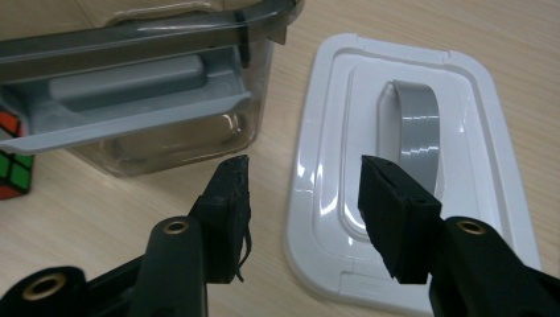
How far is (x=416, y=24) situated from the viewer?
0.320 meters

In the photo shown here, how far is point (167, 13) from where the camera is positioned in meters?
0.306

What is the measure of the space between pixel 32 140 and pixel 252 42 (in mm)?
89

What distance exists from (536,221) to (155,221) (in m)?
0.276

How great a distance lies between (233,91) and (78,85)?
2.36 inches

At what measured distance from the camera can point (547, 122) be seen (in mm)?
260

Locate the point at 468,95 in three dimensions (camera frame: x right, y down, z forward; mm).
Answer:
(177, -59, 268)

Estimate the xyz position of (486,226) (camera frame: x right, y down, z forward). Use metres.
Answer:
(0.049, 0.016, 0.067)

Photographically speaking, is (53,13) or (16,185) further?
(53,13)

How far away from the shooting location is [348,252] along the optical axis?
192mm

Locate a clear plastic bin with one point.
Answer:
(132, 40)

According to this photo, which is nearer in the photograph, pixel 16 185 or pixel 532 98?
pixel 16 185

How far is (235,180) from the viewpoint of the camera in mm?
85

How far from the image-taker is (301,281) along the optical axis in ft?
0.598

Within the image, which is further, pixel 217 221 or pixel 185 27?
pixel 185 27

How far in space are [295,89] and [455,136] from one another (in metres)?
0.144

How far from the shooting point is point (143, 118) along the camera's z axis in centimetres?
10.6

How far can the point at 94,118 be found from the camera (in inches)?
4.65

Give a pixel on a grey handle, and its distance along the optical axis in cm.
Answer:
(416, 124), 19.1 cm
